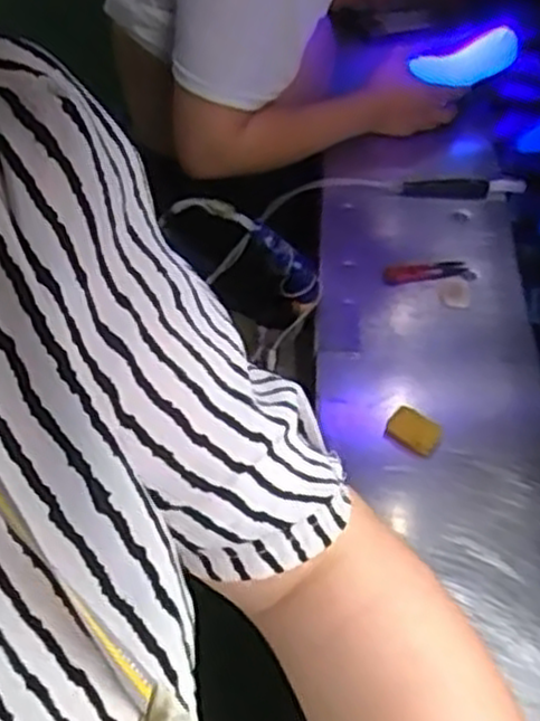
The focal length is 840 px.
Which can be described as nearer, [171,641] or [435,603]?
[171,641]

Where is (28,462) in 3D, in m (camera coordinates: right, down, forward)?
(-0.066, 0.028, 0.231)

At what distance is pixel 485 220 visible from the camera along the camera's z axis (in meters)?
1.10

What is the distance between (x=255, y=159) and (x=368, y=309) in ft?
0.92

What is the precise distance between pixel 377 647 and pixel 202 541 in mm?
81

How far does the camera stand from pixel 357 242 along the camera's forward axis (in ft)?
3.44

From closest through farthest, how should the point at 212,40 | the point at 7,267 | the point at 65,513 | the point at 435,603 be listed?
the point at 7,267 < the point at 65,513 < the point at 435,603 < the point at 212,40

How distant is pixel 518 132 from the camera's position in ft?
4.32

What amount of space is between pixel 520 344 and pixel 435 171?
0.31m

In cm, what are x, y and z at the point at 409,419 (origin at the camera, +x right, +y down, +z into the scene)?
(13.7, 5.7, 83.2)

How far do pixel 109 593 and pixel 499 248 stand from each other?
2.971 feet

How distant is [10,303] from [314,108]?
96.9cm

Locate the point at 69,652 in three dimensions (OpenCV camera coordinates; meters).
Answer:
(-0.056, 0.082, 0.242)

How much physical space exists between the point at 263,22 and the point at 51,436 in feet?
2.79

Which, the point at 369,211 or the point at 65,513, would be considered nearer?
the point at 65,513

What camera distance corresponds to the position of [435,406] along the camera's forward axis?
2.961 feet

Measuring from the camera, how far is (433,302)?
3.221 feet

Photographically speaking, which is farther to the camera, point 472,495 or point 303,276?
point 303,276

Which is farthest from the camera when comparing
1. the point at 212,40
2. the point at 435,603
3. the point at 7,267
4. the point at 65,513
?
the point at 212,40

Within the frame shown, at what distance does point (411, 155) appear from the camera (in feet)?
3.86

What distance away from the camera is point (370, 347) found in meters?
0.93

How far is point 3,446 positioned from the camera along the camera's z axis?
8.92 inches

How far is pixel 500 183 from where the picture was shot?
3.676ft
